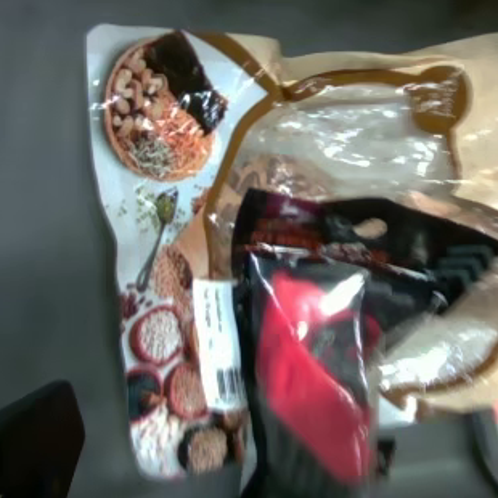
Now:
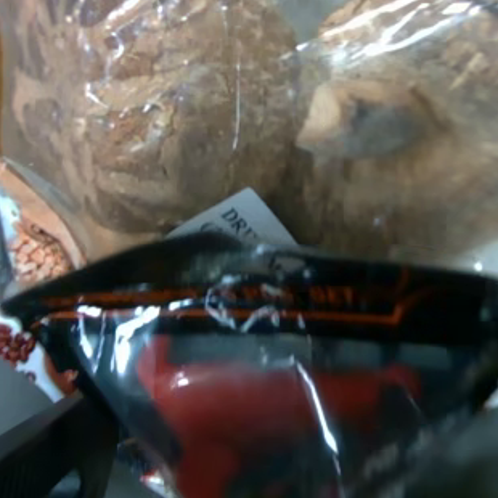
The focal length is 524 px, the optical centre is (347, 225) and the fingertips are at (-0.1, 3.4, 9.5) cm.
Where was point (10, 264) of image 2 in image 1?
[152, 265]
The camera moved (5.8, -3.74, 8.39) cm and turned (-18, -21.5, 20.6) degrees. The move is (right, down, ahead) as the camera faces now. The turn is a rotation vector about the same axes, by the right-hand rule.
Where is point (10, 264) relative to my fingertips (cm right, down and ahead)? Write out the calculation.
Same point in image 1: (152, 265)
Lens distortion: small
Corrected for the turn = (152, 265) rotated by (18, 21.5, -20.6) degrees = (349, 131)
Parallax in x = 349 - 10 = 339 px
Pixels from centre = 349 - 347 = 2 px
Depth = (focal length × move right - pixels from centre × move ahead) / parallax = (524 × 5.8 - 2 × 8.39) / 339 = (3039.2 - 16.78) / 339 = 3022.42 / 339 = 8.9 cm
Right of the camera = (x - centre x) × depth / focal length = (10 - 347) × 8.9 / 524 = -5.7 cm
Down from the camera = (y - centre y) × depth / focal length = (264 - 225) × 8.9 / 524 = 0.7 cm
From the fingertips = (right, down, depth) - fingertips = (-5.7, 0.7, 8.9) - (-0.1, 3.4, 9.5) = (-5.6, -2.7, -0.6) cm
Between the fingers? no
